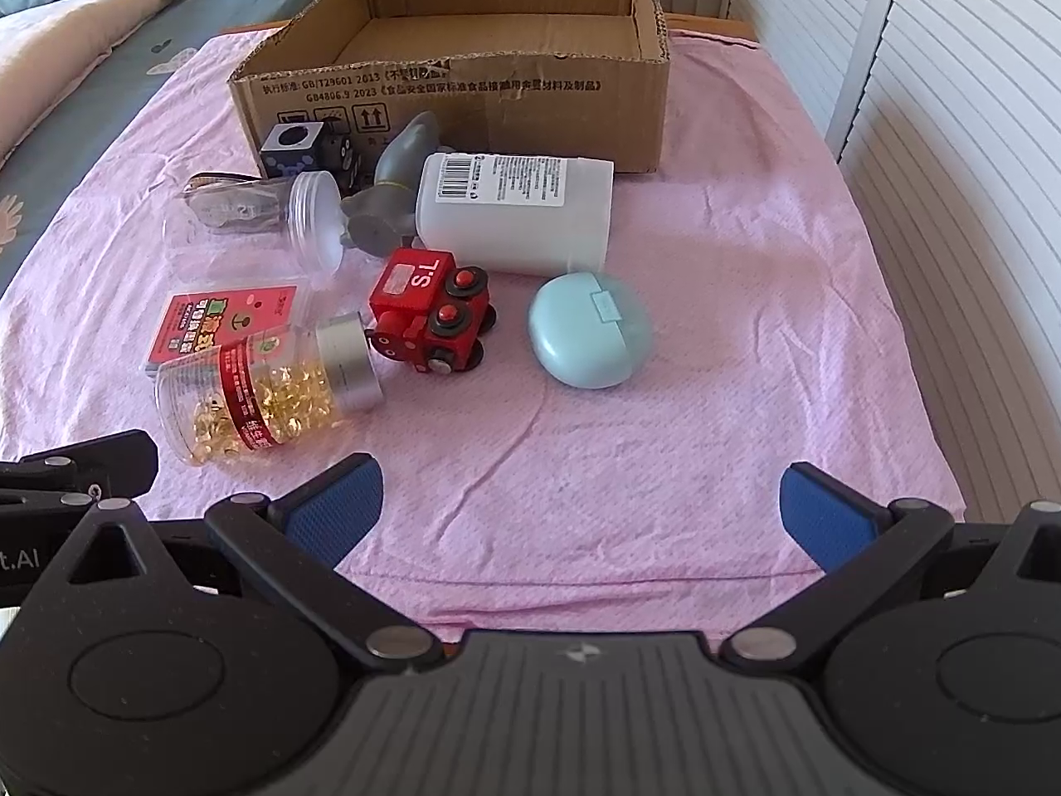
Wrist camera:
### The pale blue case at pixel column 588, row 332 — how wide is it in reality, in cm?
5.1 centimetres

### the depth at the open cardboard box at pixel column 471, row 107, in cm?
31.4 centimetres

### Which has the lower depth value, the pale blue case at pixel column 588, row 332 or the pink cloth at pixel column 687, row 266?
the pale blue case

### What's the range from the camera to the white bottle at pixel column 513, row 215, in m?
0.253 metres

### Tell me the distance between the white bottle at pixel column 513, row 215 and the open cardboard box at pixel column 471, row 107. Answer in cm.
9.9 centimetres

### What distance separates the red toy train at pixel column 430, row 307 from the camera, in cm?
25.4 centimetres

